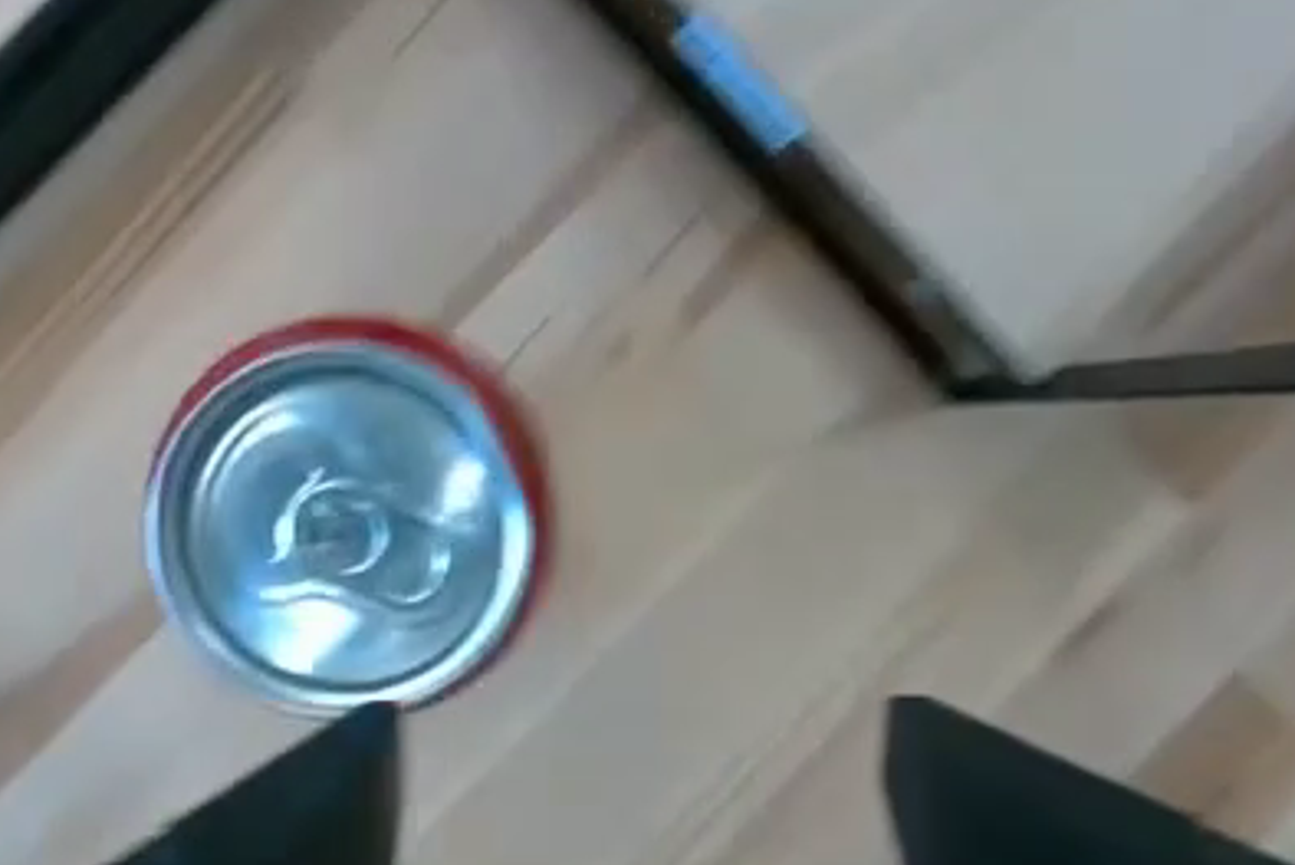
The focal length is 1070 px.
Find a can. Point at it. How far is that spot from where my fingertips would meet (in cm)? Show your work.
Where the fingertips would meet: at (654, 751), depth ≈ 11.0 cm
Can: at (346, 521), depth ≈ 15.3 cm
Ahead = object depth - fingertip depth = 15.3 - 11.0 = 4.3 cm
Right of the fingertips ≈ -4.0 cm
Down from the fingertips ≈ -2.5 cm
Distance = √(ahead² + right² + down²) = √(4.3² + (-4.0)² + (-2.5)²) = 6.4 cm
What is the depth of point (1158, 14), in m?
0.235
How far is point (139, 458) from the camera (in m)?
0.269
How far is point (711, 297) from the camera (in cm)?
27.8
